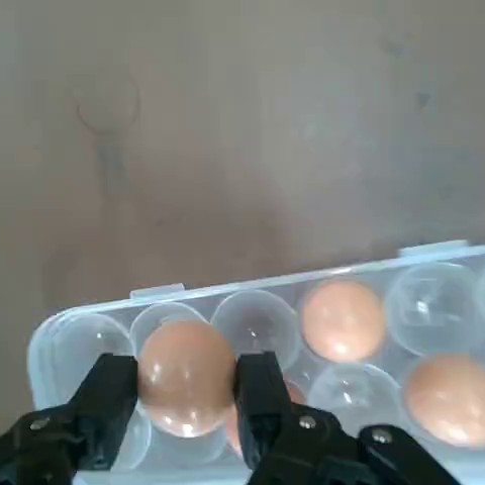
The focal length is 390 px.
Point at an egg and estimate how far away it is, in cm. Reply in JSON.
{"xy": [186, 359], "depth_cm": 12.5}
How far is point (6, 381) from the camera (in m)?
0.267
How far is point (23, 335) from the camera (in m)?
0.263
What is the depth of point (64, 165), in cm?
25.1
